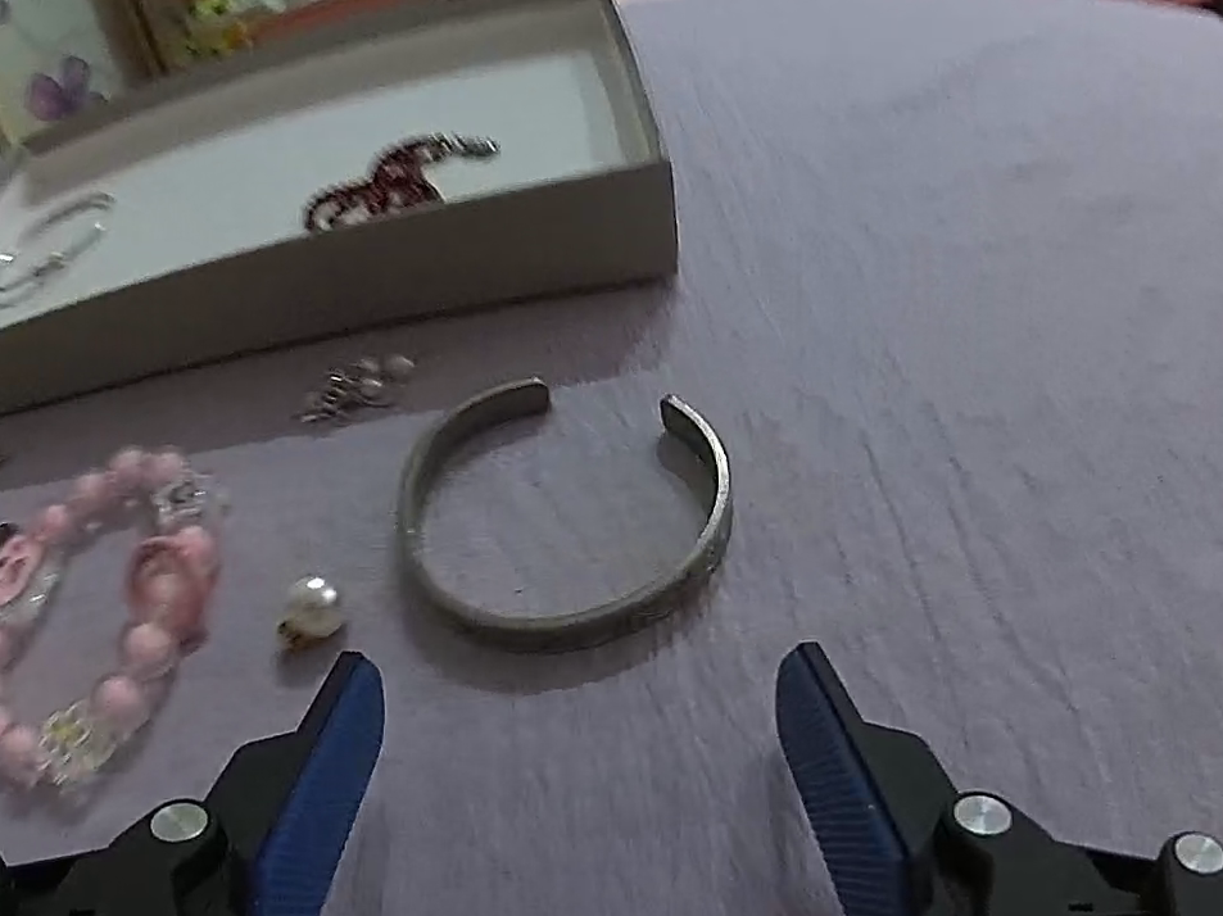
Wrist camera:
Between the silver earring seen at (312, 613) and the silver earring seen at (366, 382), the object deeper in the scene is the silver earring seen at (366, 382).
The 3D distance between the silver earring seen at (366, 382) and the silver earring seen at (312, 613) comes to 0.065 metres.
